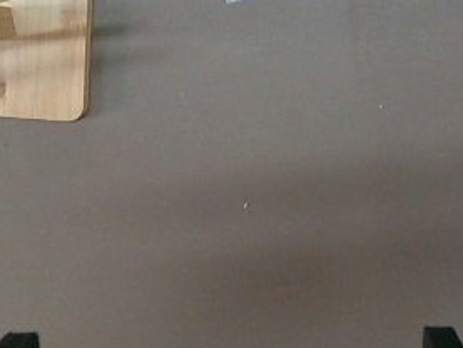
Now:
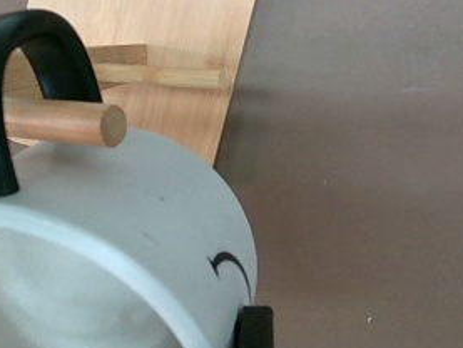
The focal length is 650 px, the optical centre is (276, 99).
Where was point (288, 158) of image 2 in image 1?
[147, 79]
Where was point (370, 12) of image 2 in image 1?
out of view
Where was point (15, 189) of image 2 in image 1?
moved
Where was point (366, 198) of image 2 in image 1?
[219, 100]
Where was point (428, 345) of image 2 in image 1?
[300, 217]
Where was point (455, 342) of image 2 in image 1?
[322, 210]
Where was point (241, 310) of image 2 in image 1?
on the gripper
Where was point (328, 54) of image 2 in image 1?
out of view
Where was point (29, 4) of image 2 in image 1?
out of view
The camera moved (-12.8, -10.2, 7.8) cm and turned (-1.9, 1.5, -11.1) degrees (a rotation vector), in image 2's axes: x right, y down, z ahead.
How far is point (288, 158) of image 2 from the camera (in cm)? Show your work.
Match in image 1: (147, 79)
Lens distortion: small
Without the rotation = (147, 79) rotated by (1.9, -1.5, 11.1) degrees = (137, 31)
Shift in x = 137 - 288 = -151 px
Pixels from centre = 137 - 276 = -139 px
Depth = (focal length * move right - pixels from centre * move ahead) / shift = (650 * (-12.8) - (-139) * 7.8) / (-151) = (-8320 - (-1084.2)) / (-151) = -7235.8 / (-151) = 47.9 cm
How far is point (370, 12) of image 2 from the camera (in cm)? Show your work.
Match in image 1: out of view, so can't triangulate
Depth by eye: about 46.9 cm
